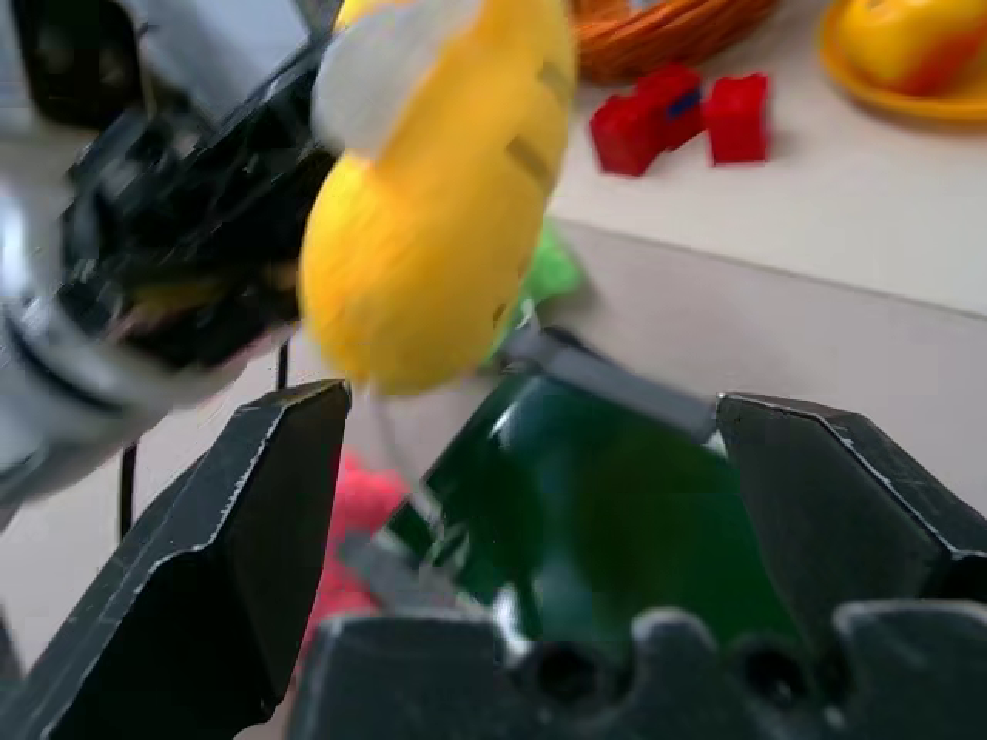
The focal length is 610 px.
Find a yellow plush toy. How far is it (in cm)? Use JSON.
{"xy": [443, 96], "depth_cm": 10.5}
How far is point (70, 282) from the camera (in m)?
0.114
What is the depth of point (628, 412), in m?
0.207
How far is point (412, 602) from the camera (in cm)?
19.1
